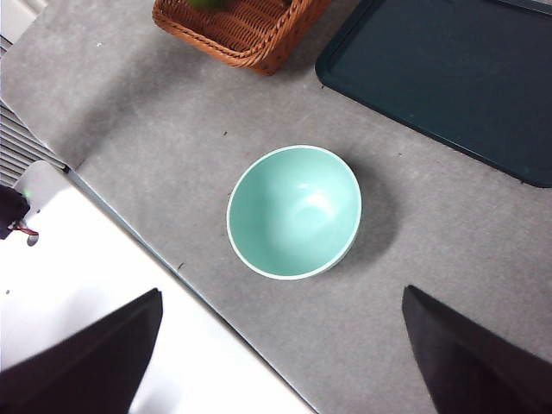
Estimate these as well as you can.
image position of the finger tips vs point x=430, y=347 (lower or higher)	Higher.
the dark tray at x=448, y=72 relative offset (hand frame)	Right by 0.162 meters, up by 0.055 meters and forward by 0.299 meters.
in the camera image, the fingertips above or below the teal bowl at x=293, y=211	Below.
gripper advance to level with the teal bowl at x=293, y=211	0.255 meters.
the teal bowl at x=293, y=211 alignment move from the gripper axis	Right by 0.010 meters and down by 0.073 meters.
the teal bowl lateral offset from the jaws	Right by 0.010 meters.
